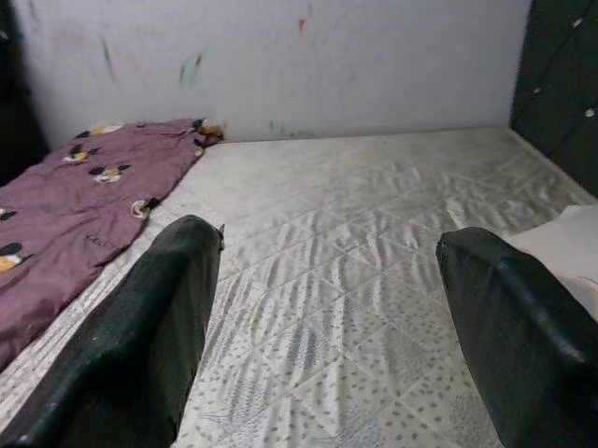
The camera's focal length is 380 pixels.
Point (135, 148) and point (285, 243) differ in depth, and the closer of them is point (285, 243).
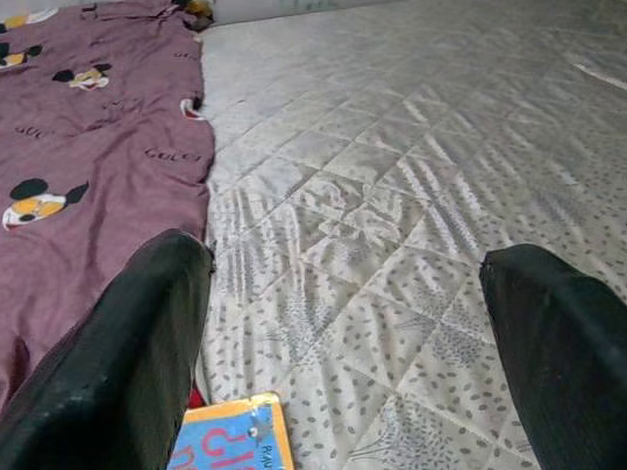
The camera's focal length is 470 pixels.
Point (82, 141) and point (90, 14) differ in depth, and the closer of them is point (82, 141).
